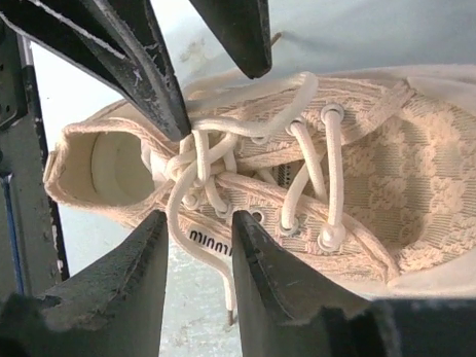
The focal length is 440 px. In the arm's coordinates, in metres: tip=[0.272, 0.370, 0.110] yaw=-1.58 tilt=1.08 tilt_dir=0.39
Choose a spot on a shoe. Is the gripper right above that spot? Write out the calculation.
Shoe: at (434, 177)
Spot straight below the gripper: (317, 208)
Offset right in the picture ≈ 0.062 m
Offset up in the picture ≈ 0.014 m
Picture right, in the arm's axes = (cos(yaw), sin(yaw)) = (cos(-1.58), sin(-1.58)) = (-0.009, -1.000)
Picture up, in the arm's axes = (-sin(yaw), cos(yaw)) = (1.000, -0.009)
Move = offset right × picture right + offset up × picture up = 0.062 × (-0.009, -1.000) + 0.014 × (1.000, -0.009) = (0.013, -0.062) m
Target = tip + move = (0.272, 0.370) + (0.013, -0.062) = (0.285, 0.308) m
Length of the move = √(0.013² + (-0.062)²) = 0.063 m
Lined up (within 0.02 m)? 0.063 ≥ 0.02, so no
